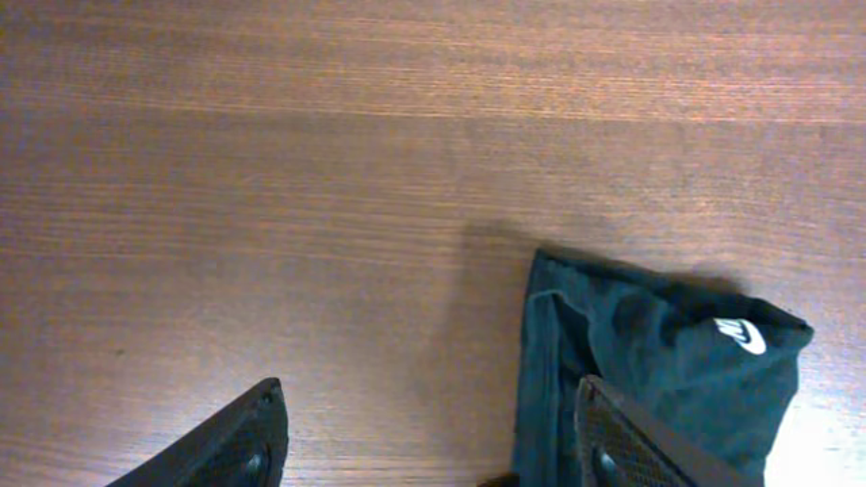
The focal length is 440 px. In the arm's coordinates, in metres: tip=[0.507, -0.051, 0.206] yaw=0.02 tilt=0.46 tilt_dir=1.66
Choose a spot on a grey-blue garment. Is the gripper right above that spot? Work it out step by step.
Grey-blue garment: at (693, 346)
Going straight down, the gripper lands at: (442, 293)
Offset right in the image ≈ 0.154 m
Offset up in the image ≈ -0.028 m
Image right, in the arm's axes = (cos(yaw), sin(yaw)) = (cos(0.02), sin(0.02)) = (1.000, 0.020)
Image up, in the arm's axes = (-sin(yaw), cos(yaw)) = (-0.020, 1.000)
Move = offset right × image right + offset up × image up = 0.154 × (1.000, 0.020) + (-0.028) × (-0.020, 1.000) = (0.155, -0.025) m
Goal = tip + move = (0.507, -0.051) + (0.155, -0.025) = (0.662, -0.076) m
Distance to move = √(0.155² + (-0.025)²) = 0.157 m
Lined up (within 0.02 m)? 0.157 ≥ 0.02, so no
